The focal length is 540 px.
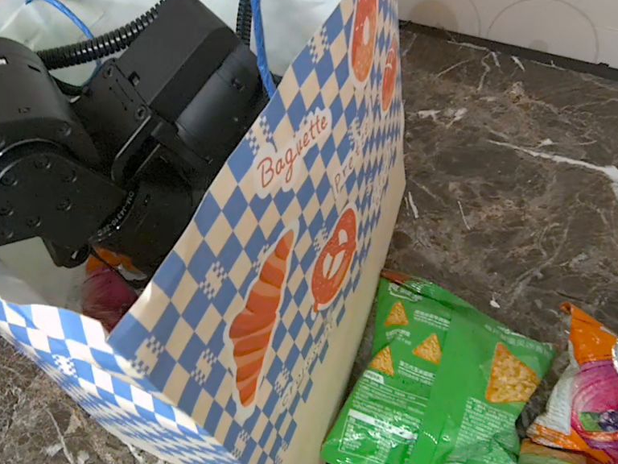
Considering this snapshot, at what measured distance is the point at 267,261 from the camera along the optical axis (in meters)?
0.231

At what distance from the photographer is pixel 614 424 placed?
1.152ft

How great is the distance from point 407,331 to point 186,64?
0.254 m

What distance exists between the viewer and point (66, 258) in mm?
213

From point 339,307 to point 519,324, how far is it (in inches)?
6.72

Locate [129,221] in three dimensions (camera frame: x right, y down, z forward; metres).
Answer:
(-0.079, -0.005, 0.226)

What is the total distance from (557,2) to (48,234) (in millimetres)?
528

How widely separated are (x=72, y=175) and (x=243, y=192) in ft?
0.212

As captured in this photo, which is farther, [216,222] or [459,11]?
[459,11]

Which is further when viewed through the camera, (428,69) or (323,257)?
(428,69)

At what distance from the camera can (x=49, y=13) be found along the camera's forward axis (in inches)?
12.01

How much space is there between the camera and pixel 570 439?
1.198ft

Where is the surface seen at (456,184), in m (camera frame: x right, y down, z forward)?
(0.124, -0.041, 0.503)

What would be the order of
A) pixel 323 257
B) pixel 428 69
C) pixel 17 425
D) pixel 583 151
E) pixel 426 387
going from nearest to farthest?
pixel 323 257 → pixel 426 387 → pixel 17 425 → pixel 583 151 → pixel 428 69

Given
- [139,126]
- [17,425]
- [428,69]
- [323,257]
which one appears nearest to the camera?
[139,126]

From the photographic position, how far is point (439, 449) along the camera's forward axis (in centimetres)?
36.5

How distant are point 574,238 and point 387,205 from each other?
15.8cm

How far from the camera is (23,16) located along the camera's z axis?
11.56 inches

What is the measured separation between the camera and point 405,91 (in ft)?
1.856

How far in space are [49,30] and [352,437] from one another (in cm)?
31.2

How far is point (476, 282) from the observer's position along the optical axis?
45.7 centimetres

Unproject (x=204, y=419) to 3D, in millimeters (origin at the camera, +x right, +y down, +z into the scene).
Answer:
(-42, 69, 212)
